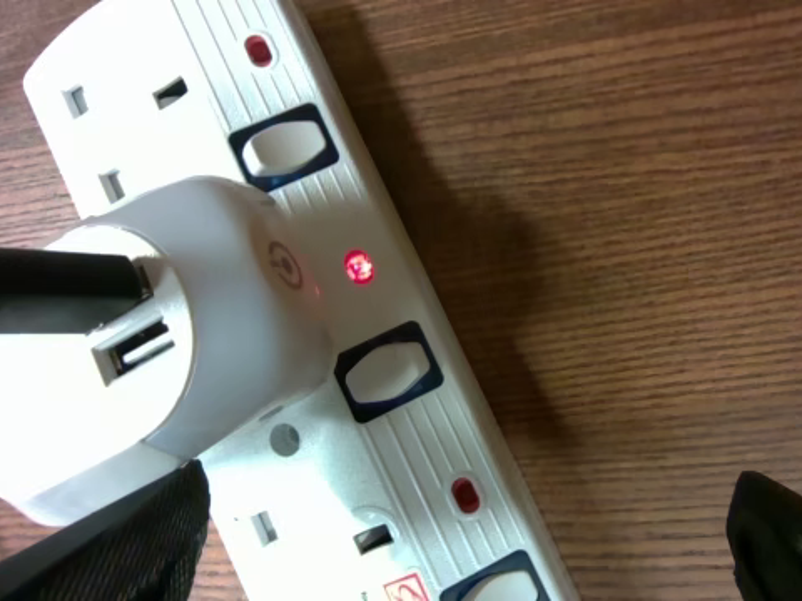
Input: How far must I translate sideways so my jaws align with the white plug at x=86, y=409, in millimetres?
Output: left: 59mm
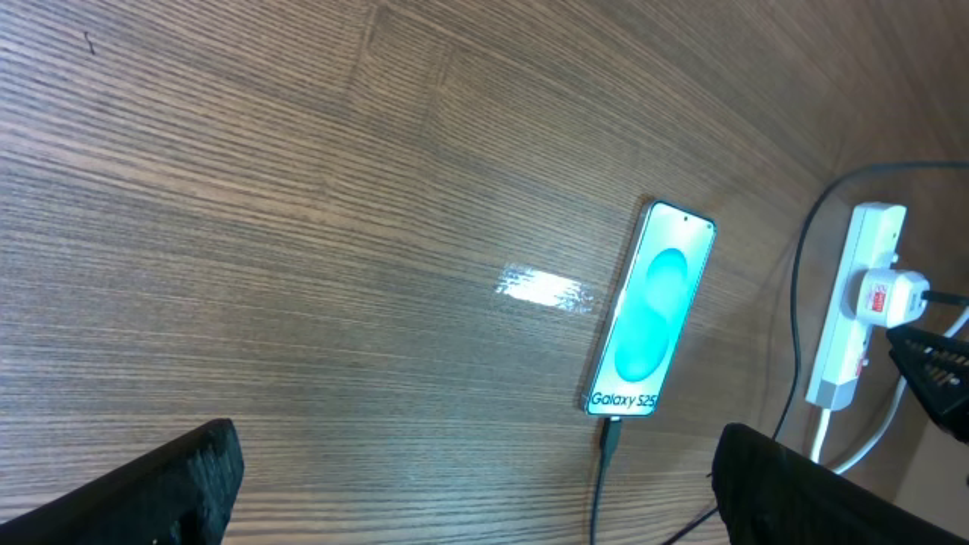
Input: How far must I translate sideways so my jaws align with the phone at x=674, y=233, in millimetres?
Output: right: 122mm
